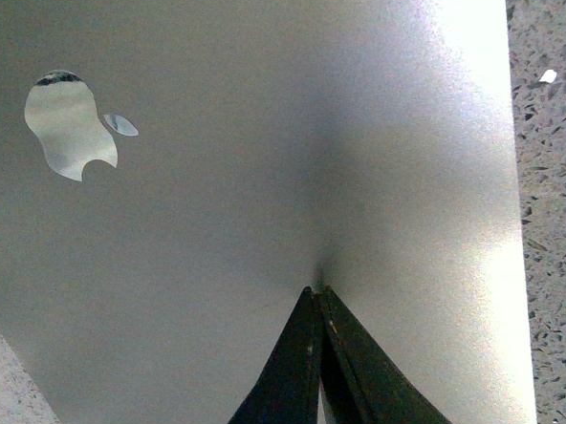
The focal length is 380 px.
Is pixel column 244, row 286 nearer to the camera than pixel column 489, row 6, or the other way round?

pixel column 489, row 6

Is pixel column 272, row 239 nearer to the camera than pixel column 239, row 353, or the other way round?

pixel column 272, row 239

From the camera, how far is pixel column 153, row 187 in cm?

10.4

